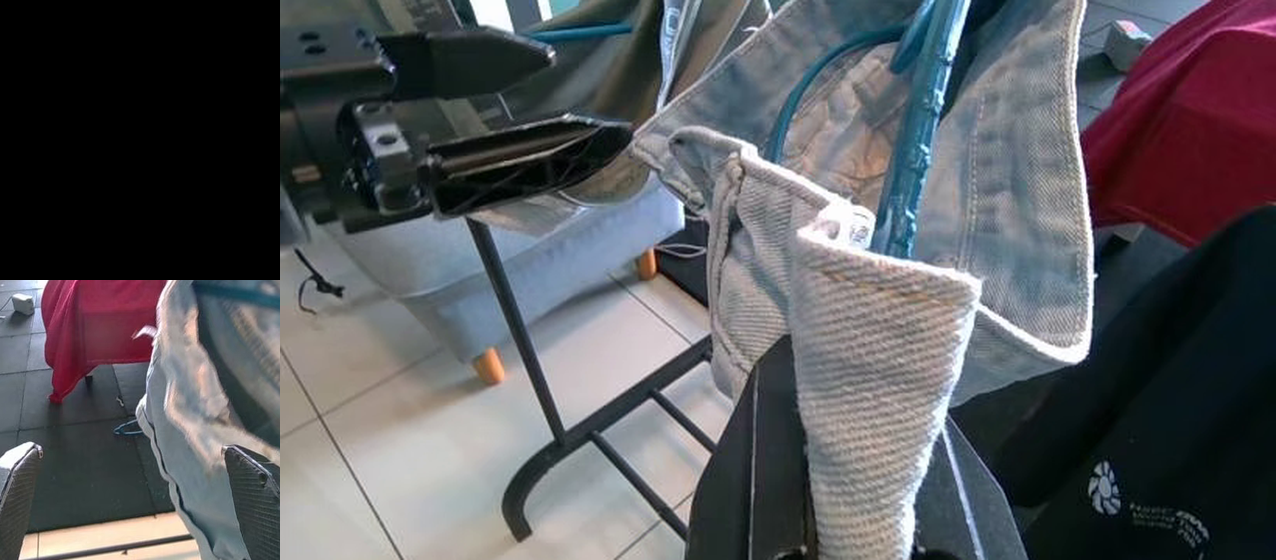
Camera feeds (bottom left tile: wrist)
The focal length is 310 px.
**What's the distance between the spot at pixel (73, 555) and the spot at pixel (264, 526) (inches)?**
About 33.8 inches apart.

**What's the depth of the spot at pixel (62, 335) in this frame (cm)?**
It's 110.2 centimetres away.

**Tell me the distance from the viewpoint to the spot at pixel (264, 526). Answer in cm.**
About 8.7 centimetres.

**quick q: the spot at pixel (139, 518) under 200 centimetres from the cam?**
yep

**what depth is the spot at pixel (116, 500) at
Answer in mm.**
Estimated at 951 millimetres.

